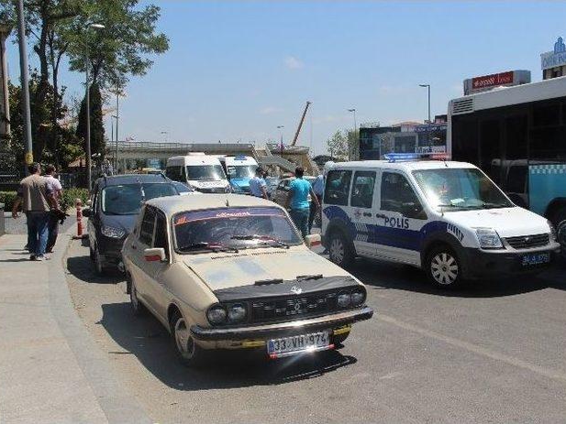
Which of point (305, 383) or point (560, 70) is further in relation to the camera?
point (560, 70)

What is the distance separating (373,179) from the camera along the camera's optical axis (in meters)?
10.3

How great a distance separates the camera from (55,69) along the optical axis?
116 ft

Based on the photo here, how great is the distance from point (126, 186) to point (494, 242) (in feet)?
23.0

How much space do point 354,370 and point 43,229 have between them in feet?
26.5

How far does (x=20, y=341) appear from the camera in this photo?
6.38 m

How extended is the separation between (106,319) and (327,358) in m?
3.28

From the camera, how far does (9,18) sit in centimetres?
3192

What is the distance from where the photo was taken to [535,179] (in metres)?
10.7

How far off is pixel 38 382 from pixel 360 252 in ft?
21.1

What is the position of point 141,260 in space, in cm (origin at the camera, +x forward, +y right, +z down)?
(705, -161, 55)

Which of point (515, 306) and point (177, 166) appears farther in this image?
point (177, 166)

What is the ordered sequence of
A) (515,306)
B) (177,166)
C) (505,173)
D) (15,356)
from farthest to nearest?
(177,166)
(505,173)
(515,306)
(15,356)

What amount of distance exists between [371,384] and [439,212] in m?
4.38

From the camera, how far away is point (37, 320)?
730 centimetres

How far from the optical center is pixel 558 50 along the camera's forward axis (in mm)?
14025

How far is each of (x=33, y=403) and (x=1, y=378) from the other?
0.76 m

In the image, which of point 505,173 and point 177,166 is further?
point 177,166

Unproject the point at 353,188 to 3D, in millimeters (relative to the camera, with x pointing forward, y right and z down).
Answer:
(10771, 1230, -415)

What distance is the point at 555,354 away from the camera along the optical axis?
5.84 m

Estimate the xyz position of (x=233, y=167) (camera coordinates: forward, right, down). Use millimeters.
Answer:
(31990, -2561, -2323)

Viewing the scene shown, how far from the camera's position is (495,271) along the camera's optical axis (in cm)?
836

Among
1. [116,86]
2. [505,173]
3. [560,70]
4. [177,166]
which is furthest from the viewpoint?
[116,86]
